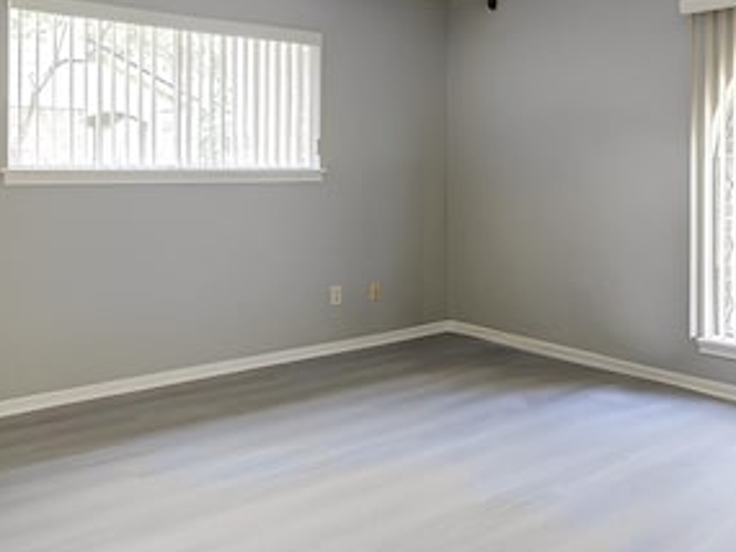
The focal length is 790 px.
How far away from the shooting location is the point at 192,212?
440 cm

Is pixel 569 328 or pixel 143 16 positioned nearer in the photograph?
pixel 143 16

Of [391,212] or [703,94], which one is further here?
[391,212]

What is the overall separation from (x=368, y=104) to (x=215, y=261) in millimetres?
1432

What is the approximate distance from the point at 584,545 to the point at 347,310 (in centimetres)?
278

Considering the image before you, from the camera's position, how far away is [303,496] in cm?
295

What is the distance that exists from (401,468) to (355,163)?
2.37m

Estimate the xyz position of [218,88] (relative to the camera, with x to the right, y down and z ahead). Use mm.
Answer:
(-846, -1077, 4440)

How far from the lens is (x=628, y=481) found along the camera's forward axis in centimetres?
300

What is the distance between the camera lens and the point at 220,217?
14.8ft

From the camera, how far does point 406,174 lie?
530 cm

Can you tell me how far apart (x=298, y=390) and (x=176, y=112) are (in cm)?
164

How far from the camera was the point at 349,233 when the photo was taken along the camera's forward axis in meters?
5.06

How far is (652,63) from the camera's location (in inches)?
162

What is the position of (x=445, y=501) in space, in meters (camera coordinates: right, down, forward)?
(0.28, 0.78, 2.87)

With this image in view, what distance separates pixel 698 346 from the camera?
408cm

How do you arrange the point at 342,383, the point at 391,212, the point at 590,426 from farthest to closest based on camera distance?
the point at 391,212 > the point at 342,383 > the point at 590,426

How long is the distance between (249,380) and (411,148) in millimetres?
1906

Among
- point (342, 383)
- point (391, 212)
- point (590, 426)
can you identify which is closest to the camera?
point (590, 426)

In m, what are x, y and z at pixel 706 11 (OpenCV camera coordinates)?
(1.73, -1.35, 3.77)

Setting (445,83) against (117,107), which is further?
(445,83)

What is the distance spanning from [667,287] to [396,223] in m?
1.85

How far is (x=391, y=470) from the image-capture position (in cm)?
316
